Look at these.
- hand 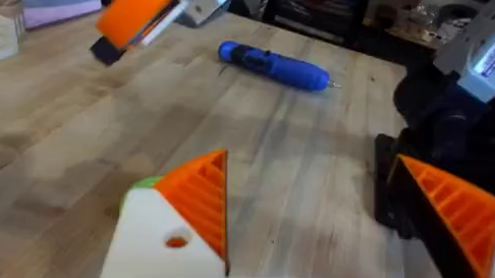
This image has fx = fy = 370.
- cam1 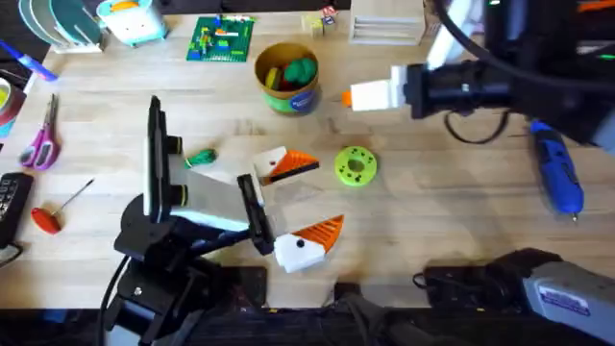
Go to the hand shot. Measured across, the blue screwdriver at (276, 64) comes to 1.9 in.
